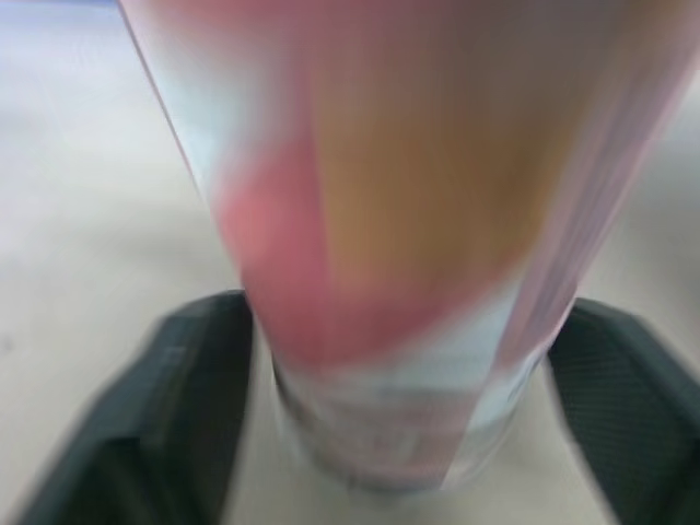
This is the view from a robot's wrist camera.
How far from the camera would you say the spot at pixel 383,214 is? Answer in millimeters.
70 mm
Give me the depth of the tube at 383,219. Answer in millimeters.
70 mm
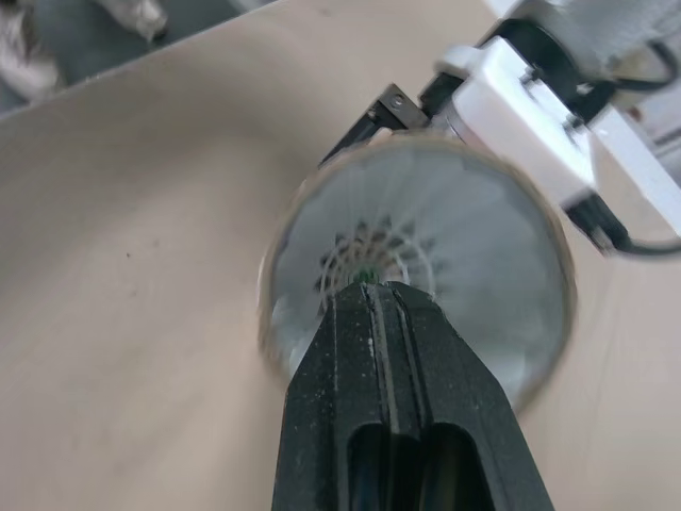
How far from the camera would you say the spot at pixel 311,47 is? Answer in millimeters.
289 mm
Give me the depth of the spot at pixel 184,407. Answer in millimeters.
174 mm
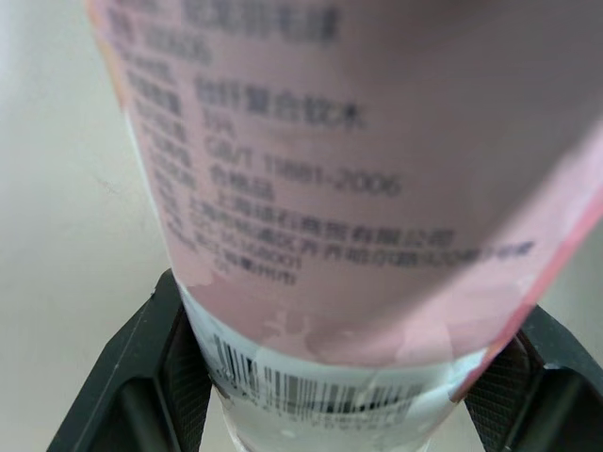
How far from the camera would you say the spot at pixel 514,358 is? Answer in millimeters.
62 mm
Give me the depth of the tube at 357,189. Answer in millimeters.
40 mm
